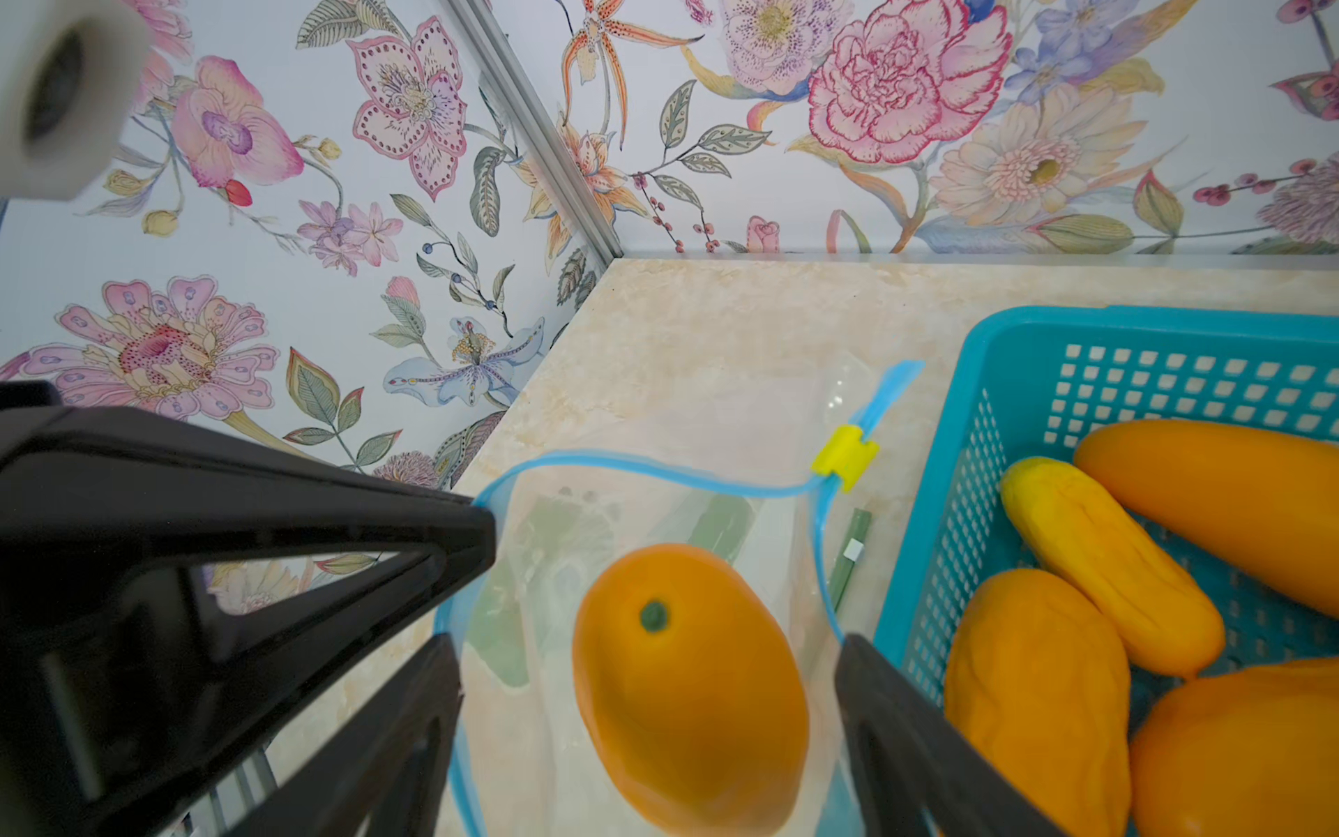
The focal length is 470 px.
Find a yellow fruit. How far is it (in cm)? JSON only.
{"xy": [1076, 527], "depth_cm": 25.9}
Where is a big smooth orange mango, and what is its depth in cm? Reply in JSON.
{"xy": [1188, 460], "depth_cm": 24.4}
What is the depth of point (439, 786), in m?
0.084
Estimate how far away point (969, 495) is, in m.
0.276
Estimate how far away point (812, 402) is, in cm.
43.9
